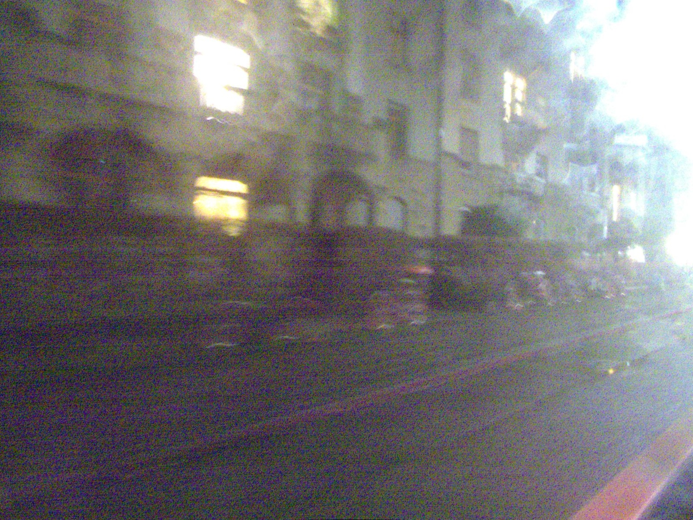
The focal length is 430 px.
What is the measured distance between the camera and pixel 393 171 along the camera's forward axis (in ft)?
55.8

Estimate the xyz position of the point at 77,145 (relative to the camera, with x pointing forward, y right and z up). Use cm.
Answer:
(985, -610, 249)

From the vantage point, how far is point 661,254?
2340 cm

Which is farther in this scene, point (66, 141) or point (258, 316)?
point (66, 141)

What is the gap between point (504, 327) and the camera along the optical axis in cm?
880

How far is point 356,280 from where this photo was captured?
854 centimetres

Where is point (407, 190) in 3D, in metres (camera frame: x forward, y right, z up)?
(17.57, 2.51, 2.75)

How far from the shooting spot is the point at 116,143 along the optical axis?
10370 mm

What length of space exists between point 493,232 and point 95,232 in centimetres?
1131

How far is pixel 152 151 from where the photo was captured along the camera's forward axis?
10833 mm

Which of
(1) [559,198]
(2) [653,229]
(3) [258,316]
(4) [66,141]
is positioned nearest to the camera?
(3) [258,316]

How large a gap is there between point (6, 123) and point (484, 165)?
732 inches

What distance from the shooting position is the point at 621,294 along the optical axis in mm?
16467

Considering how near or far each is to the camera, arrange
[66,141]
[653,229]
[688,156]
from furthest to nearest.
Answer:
[688,156]
[653,229]
[66,141]

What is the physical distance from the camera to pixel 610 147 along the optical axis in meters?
30.8

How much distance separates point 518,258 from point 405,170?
693 centimetres

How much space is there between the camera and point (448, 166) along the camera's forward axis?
18894mm

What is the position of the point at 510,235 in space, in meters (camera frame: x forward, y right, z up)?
(11.92, 4.58, 0.65)

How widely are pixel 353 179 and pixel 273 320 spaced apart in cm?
903

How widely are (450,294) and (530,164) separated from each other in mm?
15171

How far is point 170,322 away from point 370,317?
357 cm

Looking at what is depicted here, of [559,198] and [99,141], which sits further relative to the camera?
[559,198]

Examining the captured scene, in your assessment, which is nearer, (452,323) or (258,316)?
(258,316)
